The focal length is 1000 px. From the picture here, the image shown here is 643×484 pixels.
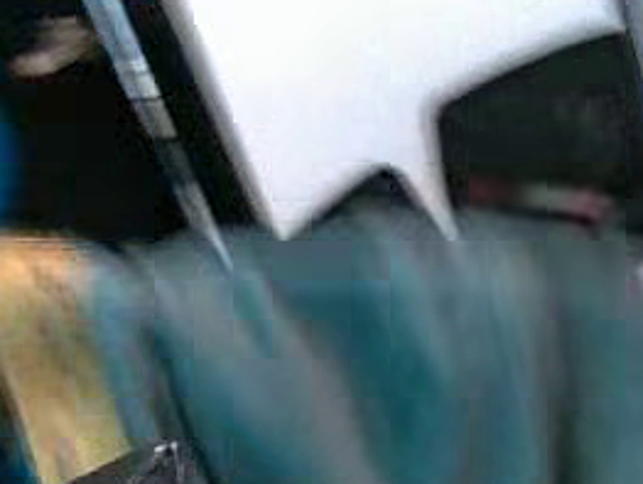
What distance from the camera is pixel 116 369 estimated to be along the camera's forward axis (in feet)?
0.53

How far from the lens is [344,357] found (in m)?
0.17

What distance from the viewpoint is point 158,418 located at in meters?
0.16

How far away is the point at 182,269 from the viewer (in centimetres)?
16.8

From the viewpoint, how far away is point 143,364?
6.32 inches
